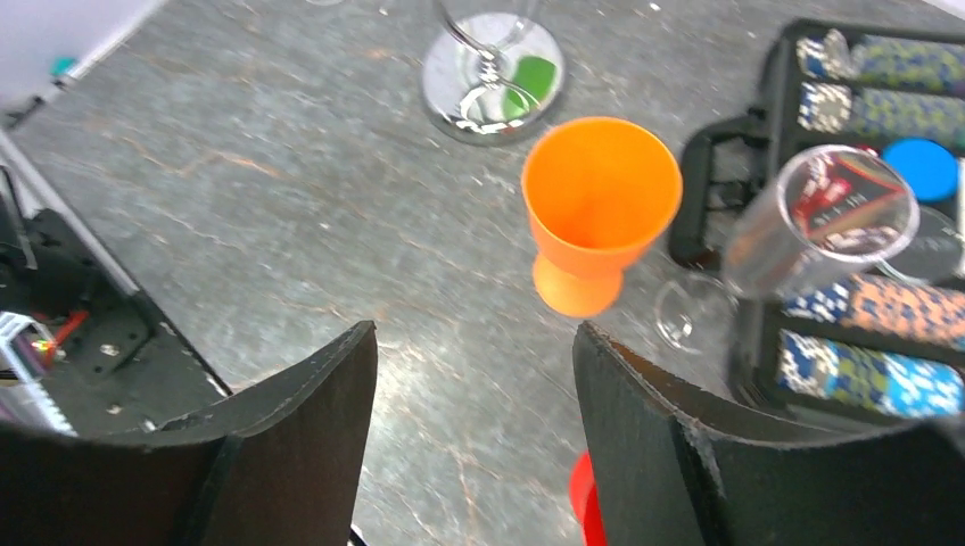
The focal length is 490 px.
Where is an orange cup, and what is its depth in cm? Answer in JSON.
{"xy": [601, 171], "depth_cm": 31.4}
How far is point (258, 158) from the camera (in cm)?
49.7
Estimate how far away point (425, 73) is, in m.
0.485
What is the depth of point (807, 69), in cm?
39.8
